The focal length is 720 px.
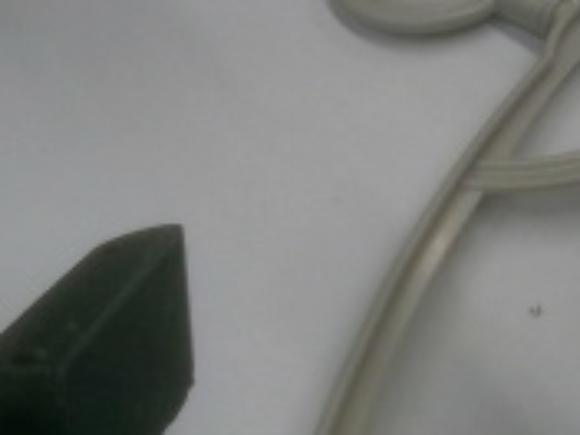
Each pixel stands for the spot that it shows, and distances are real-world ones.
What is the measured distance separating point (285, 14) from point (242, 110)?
38mm

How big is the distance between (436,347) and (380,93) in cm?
7.8

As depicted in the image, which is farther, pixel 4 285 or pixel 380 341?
pixel 4 285

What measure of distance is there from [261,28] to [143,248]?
0.150m

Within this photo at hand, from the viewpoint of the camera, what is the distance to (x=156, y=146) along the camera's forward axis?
0.213 metres

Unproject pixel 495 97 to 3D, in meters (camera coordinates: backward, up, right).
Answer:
(-0.195, 0.034, 0.058)

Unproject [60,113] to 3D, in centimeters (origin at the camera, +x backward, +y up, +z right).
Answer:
(-22.7, 3.2, -6.8)

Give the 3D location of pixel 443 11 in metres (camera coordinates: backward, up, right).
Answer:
(-0.208, 0.061, 0.045)

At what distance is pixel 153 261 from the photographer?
0.088 m

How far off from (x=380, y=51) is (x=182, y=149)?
2.55 inches

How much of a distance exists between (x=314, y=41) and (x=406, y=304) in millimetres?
93

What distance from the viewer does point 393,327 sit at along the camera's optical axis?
16.6cm

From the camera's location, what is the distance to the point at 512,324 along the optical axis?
16.3 cm

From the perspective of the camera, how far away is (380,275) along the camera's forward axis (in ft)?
0.579

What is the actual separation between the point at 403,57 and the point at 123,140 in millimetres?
85

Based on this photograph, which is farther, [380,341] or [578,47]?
[578,47]

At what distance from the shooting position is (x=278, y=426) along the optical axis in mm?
164

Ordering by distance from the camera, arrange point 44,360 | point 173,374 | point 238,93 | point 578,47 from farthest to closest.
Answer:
point 238,93
point 578,47
point 173,374
point 44,360

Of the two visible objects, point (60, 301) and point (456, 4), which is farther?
point (456, 4)

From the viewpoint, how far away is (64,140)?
0.221 metres

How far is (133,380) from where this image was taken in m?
0.081

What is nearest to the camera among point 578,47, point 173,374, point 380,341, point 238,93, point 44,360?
point 44,360

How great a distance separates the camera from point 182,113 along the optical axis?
21.7 centimetres
